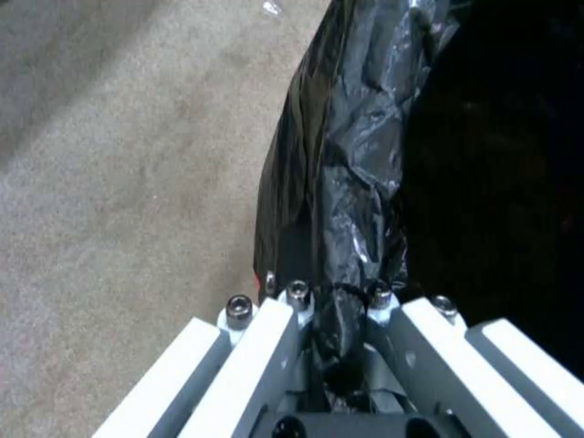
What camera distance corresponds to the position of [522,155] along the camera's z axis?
218 millimetres

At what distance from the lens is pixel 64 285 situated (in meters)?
0.37

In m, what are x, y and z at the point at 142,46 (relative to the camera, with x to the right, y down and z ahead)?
(-0.250, -0.216, 0.495)

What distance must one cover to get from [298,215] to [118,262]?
36.9 cm

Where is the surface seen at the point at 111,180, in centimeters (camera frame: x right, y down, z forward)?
(-25.9, -4.1, 42.5)

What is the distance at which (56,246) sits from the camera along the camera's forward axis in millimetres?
382

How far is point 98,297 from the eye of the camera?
38.4 centimetres

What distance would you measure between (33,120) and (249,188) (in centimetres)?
31.1

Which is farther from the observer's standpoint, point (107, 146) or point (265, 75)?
point (265, 75)

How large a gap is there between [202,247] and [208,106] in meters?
0.19

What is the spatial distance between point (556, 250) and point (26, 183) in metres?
0.57

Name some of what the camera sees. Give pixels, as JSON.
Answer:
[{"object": "trash bin", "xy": [364, 151]}]

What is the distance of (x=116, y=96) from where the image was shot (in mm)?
458

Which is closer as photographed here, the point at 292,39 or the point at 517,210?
the point at 517,210

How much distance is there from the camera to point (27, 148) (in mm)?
398

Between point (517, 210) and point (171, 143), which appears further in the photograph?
point (171, 143)

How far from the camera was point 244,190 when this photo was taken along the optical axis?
1.630ft

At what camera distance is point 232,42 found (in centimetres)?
56.4
